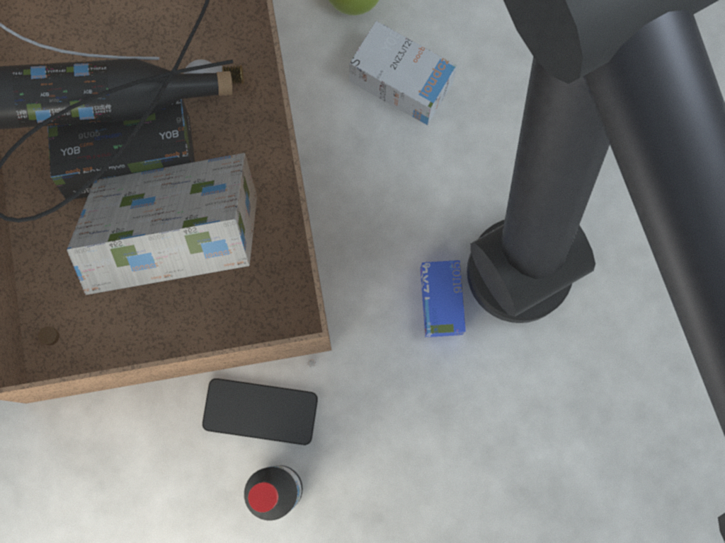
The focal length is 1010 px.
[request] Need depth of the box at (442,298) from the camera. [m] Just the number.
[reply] 1.29
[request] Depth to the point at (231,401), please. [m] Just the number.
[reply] 1.30
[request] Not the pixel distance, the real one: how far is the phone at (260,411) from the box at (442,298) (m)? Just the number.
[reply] 0.28
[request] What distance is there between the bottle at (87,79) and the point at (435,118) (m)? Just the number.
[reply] 0.46
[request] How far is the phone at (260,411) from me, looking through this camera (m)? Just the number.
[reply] 1.29
